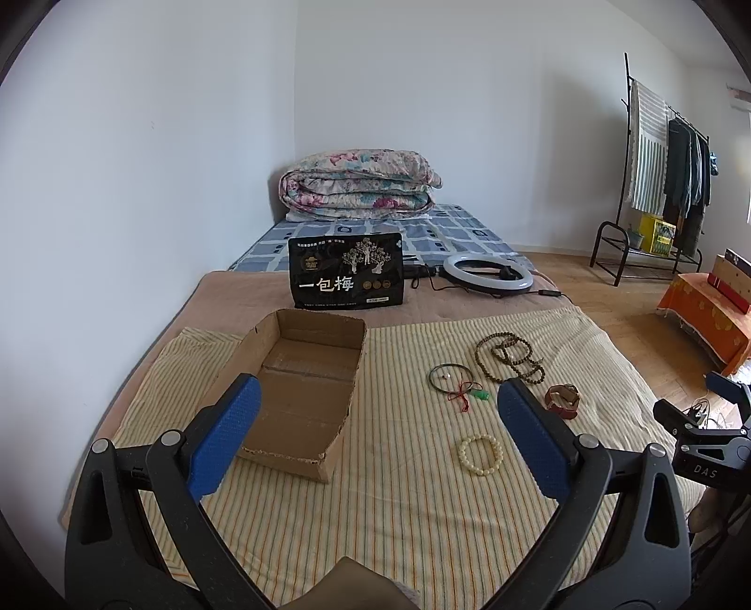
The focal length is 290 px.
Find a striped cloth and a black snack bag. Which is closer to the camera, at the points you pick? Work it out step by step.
Striped cloth: at (400, 507), depth: about 25.1 cm
Black snack bag: at (342, 272), depth: about 59.1 cm
Comparison: 25.1 < 59.1
Answer: striped cloth
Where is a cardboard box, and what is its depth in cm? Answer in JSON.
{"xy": [303, 356], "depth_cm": 45.7}
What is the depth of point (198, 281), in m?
0.673
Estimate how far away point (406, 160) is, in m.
1.182
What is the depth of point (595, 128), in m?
1.423
